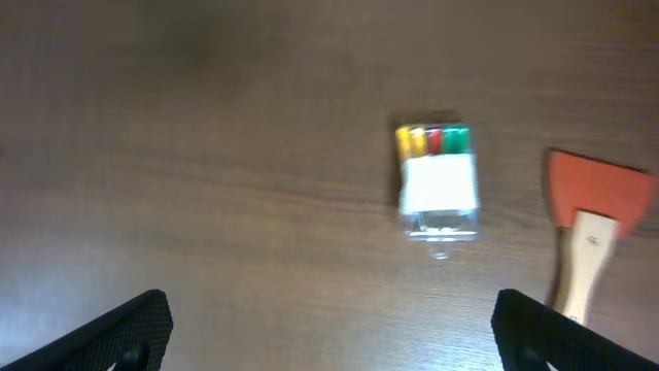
Is the wooden-handled orange scraper more or less of a hazard to an arm working on the left side of the view than to one on the right?
A) more
B) less
B)

From the camera's perspective, should a hand pushing the wooden handle sideways away from the gripper start on its right or left side?
A) right
B) left
B)

